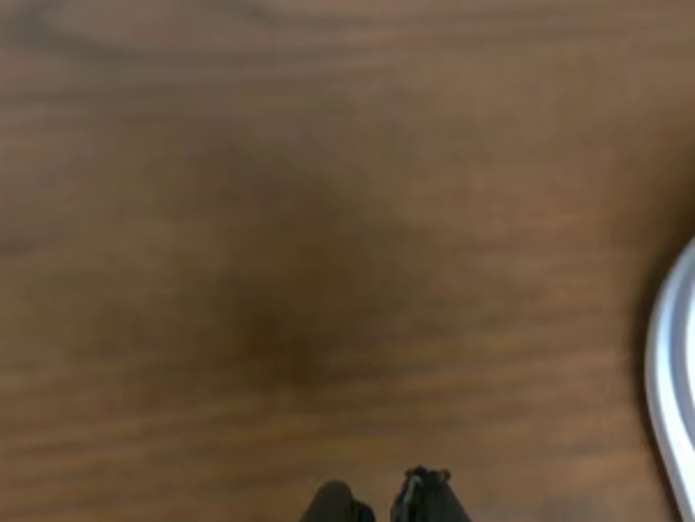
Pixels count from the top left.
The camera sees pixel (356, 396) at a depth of 25.9 centimetres.
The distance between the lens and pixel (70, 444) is 25.7 centimetres.
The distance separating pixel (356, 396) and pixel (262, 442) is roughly 3.5 centimetres.
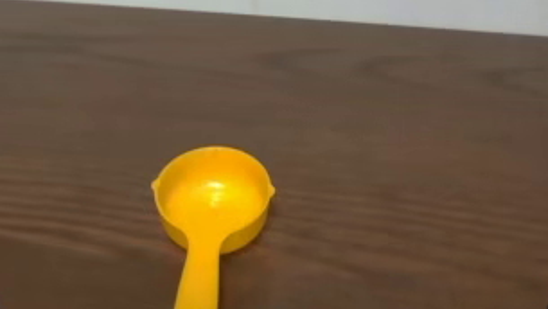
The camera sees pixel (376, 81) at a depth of 48.5 centimetres.
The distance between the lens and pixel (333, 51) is 53.1 centimetres.
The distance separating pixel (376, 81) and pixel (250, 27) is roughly 15.0 centimetres.
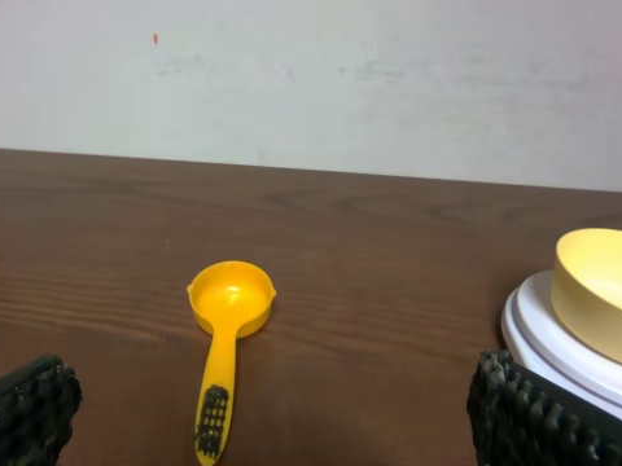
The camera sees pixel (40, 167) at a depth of 55.1 centimetres.
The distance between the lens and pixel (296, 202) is 51.1 centimetres.
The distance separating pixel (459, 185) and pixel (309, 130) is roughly 21.8 centimetres.
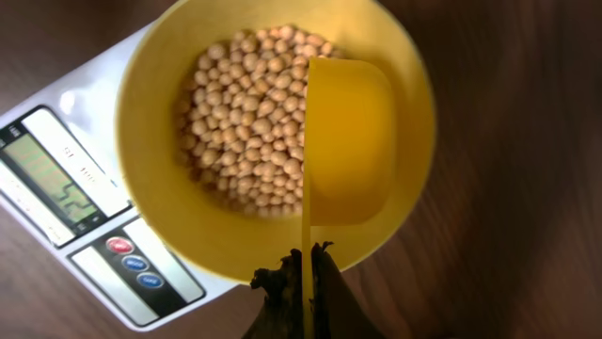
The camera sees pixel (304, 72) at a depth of 13.7 centimetres.
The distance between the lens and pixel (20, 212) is 16.9 centimetres.
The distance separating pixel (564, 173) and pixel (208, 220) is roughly 28.0 centimetres.
